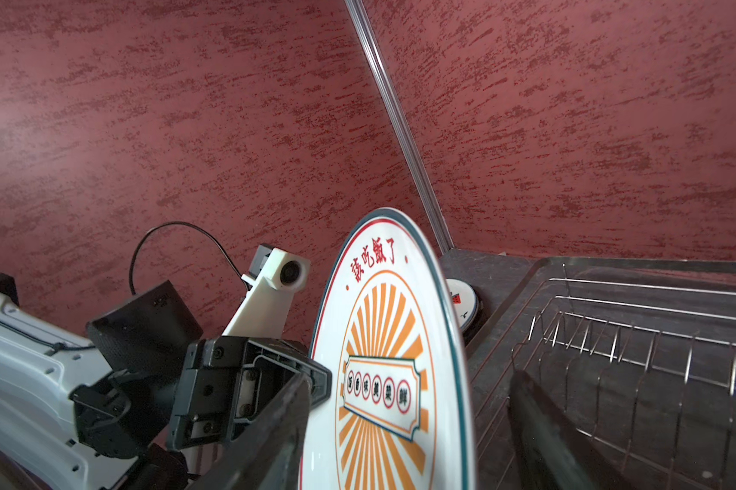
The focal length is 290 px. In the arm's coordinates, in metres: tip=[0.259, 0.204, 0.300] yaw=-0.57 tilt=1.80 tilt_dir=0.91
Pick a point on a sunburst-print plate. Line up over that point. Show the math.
Sunburst-print plate: pixel (391, 428)
Where the gripper would land: (422, 435)
Offset right in the image ≈ -0.017 m
Offset up in the image ≈ 0.019 m
Image right, in the arm's axes = (cos(yaw), sin(yaw)) = (cos(-0.57), sin(-0.57)) = (0.842, -0.540)
Image up, in the arm's axes = (-sin(yaw), cos(yaw)) = (0.540, 0.842)
Move = offset right · image right + offset up · image up = -0.017 · (0.842, -0.540) + 0.019 · (0.540, 0.842) = (-0.004, 0.025) m
New position = tip + move = (0.259, 0.204) + (-0.004, 0.025) = (0.255, 0.229) m
Distance to move = √((-0.004)² + 0.025²) = 0.025 m
Lined up before moving (within 0.02 m)? 0.025 ≥ 0.02, so no
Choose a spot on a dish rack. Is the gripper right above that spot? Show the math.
Dish rack: pixel (673, 353)
Where the gripper would land: (422, 435)
Offset right in the image ≈ 0.254 m
Offset up in the image ≈ 0.239 m
Image right, in the arm's axes = (cos(yaw), sin(yaw)) = (cos(-0.57), sin(-0.57)) = (0.842, -0.540)
Image up, in the arm's axes = (-sin(yaw), cos(yaw)) = (0.540, 0.842)
Move = offset right · image right + offset up · image up = 0.254 · (0.842, -0.540) + 0.239 · (0.540, 0.842) = (0.343, 0.064) m
New position = tip + move = (0.259, 0.204) + (0.343, 0.064) = (0.602, 0.268) m
Distance to move = √(0.343² + 0.064²) = 0.349 m
Lined up (within 0.02 m)? 0.349 ≥ 0.02, so no
